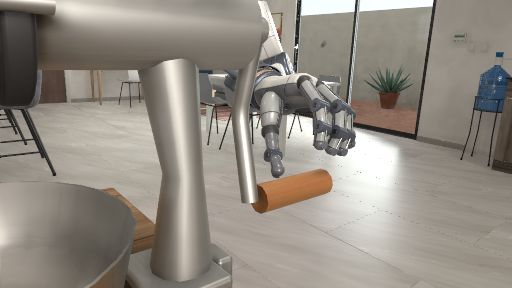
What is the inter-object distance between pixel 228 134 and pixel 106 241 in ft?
14.994

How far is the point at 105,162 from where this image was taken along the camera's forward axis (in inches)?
135.96

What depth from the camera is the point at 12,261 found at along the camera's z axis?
0.273 m

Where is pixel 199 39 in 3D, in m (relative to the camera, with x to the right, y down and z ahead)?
(-0.037, -0.068, 0.240)

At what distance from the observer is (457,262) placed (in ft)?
6.469

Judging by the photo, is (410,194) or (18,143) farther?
(18,143)

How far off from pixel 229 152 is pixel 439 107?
268.5 cm

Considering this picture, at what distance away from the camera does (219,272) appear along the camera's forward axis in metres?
0.294

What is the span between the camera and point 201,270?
28.9 centimetres

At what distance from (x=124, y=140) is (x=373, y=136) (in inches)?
126.37

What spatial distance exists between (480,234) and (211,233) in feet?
5.449

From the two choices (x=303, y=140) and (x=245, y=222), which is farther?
(x=303, y=140)

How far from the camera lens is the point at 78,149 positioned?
385.4 cm

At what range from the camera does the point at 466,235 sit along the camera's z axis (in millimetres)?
2281

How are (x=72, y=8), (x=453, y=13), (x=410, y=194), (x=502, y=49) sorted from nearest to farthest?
(x=72, y=8)
(x=410, y=194)
(x=502, y=49)
(x=453, y=13)

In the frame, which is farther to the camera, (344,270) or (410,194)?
(410,194)

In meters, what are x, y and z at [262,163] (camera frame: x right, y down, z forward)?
(0.063, 0.190, 3.610)

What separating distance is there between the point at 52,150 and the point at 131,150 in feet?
2.548

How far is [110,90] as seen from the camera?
24.326 feet

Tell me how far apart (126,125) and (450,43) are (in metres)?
4.273

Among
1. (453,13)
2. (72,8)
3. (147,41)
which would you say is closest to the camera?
(72,8)

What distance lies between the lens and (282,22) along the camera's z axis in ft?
21.378

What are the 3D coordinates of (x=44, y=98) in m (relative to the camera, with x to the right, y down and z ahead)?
(-3.831, -0.824, 6.712)
